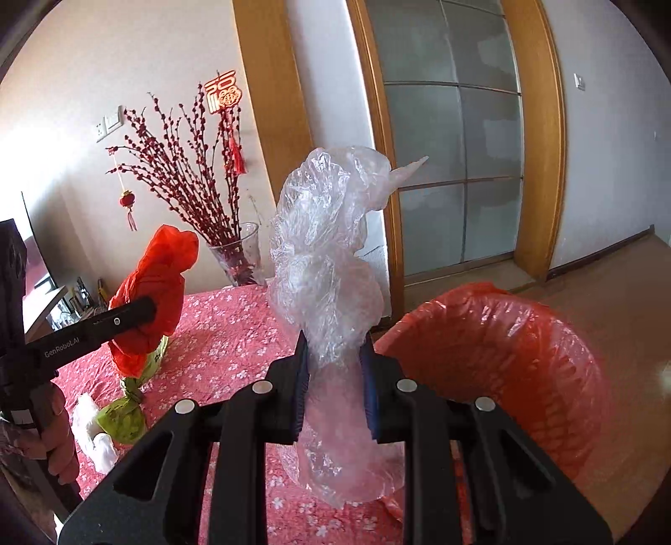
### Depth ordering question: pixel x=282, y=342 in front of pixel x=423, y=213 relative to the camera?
yes

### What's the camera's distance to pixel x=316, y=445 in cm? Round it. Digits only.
9

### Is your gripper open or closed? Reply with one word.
Closed

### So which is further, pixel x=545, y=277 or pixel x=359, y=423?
pixel x=545, y=277

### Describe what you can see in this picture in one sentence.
A black gripper holds up a crumpled clear plastic bag in a room with a red patterned cloth, knotted colored bags, a vase of red-budded branches, a red-lined bin and a frosted glass door.

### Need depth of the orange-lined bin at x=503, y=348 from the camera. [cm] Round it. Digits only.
29

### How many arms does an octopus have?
An octopus has eight arms.

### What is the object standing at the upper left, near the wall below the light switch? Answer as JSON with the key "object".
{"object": "glass vase of red-budded branches"}

